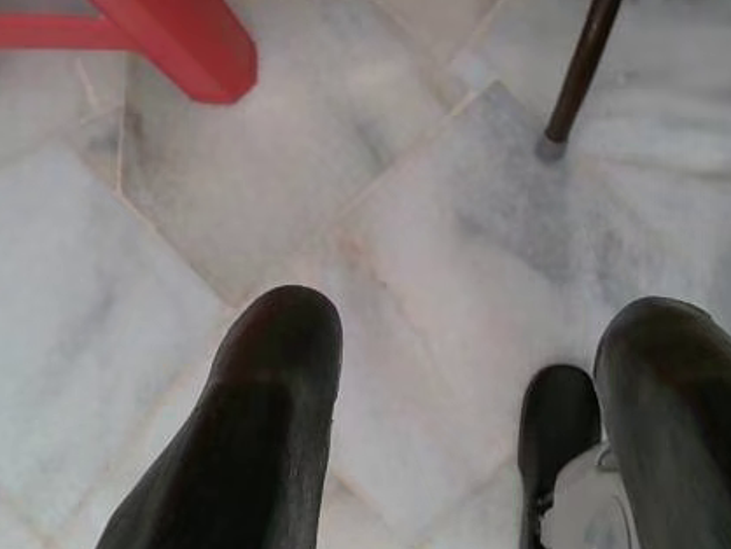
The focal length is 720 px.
Next, the distance between the spot at pixel (x=355, y=448) and the spot at pixel (x=104, y=301). Give it in centimetres. Number only.
28.6
Next, the distance between the spot at pixel (x=184, y=166) and the spot at pixel (x=249, y=250). Give it in centimetres. Number only.
10.7
Next, the distance between the spot at pixel (x=359, y=523) and the spot at pixel (x=401, y=495). Give it in centimetres. Number only.
4.7
What's the camera's distance to the spot at pixel (x=249, y=250) in centimetres? Number only.
69.4
So how far away from us is the spot at pixel (x=184, y=166) in this picture in centimetres? Number only.
71.2
What's farther from the viewpoint: the spot at pixel (x=182, y=2) or the spot at pixel (x=104, y=301)?
spot at pixel (x=104, y=301)
Has the spot at pixel (x=401, y=495) got more than 30 cm of space between it and the camera? Reply YES or NO.
YES
The spot at pixel (x=355, y=448): more than 50 cm from the lens or not? Reply YES or NO.
YES
